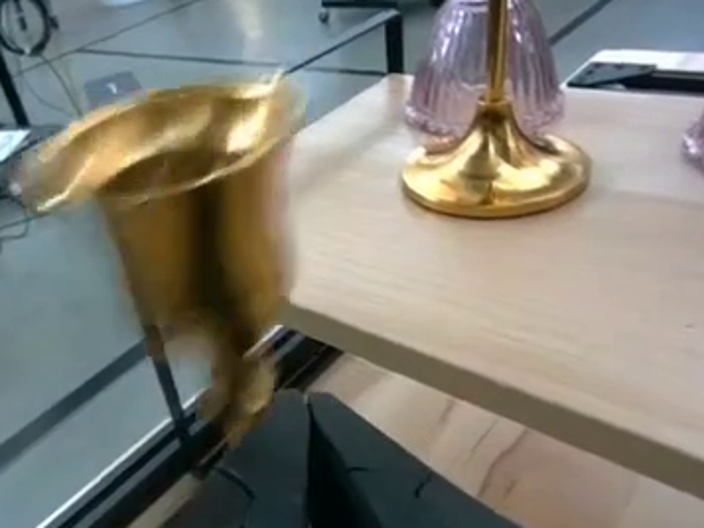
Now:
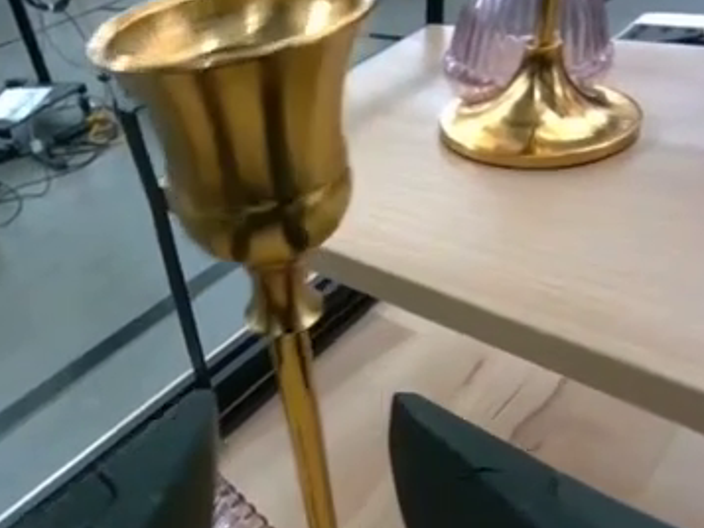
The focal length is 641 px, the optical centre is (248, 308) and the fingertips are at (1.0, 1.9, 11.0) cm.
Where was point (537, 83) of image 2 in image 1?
[490, 138]
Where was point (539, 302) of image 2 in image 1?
[498, 354]
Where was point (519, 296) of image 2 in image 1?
[479, 348]
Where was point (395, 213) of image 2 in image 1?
[358, 266]
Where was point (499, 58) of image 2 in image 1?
[456, 107]
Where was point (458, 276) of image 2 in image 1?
[420, 329]
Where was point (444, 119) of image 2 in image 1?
[405, 170]
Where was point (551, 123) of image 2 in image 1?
[506, 174]
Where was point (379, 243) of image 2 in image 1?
[342, 297]
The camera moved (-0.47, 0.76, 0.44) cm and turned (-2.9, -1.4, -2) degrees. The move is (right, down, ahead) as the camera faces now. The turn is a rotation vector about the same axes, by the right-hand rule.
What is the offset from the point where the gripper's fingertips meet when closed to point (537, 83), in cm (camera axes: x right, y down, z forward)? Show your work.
In image 1: (490, 138)
Lens distortion: small
Corrected for the turn = (490, 138) rotated by (2.9, 1.4, 2) degrees = (518, 110)
Disparity in y = 110 − 83 = 27 px
Pixels from centre = 110 − 308 = -198 px
Depth = (focal length × move down − pixels from centre × move ahead) ÷ disparity = (641 × 0.76 − (-198) × 0.44) ÷ 27 = (487.16 − (-87.12)) ÷ 27 = 574.28 ÷ 27 = 21.3 cm
Right of the camera = (x − centre x) × depth ÷ focal length = (537 − 248) × 21.3 ÷ 641 = 9.6 cm
Down from the camera = (y − centre y) × depth ÷ focal length = (83 − 308) × 21.3 ÷ 641 = -7.5 cm
From the fingertips = (right, down, depth) − fingertips = (9.6, -7.5, 21.3) − (1.0, 1.9, 11.0) = (8.6, -9.4, 10.3) cm
Would closing now pinch that exact spot? no
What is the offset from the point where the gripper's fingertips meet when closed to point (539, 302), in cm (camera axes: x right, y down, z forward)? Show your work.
In image 1: (498, 354)
Lens distortion: small
Corrected for the turn = (498, 354) rotated by (2.9, 1.4, 2) degrees = (514, 331)
Disparity in y = 331 − 302 = 29 px
Pixels from centre = 331 − 308 = 23 px
Depth = (focal length × move down − pixels from centre × move ahead) ÷ disparity = (641 × 0.76 − 23 × 0.44) ÷ 29 = (487.16 − 10.12) ÷ 29 = 477.04 ÷ 29 = 16.4 cm
Right of the camera = (x − centre x) × depth ÷ focal length = (539 − 248) × 16.4 ÷ 641 = 7.4 cm
Down from the camera = (y − centre y) × depth ÷ focal length = (302 − 308) × 16.4 ÷ 641 = -0.2 cm
From the fingertips = (right, down, depth) − fingertips = (7.4, -0.2, 16.4) − (1.0, 1.9, 11.0) = (6.4, -2.1, 5.4) cm
Would closing now pinch that exact spot? no
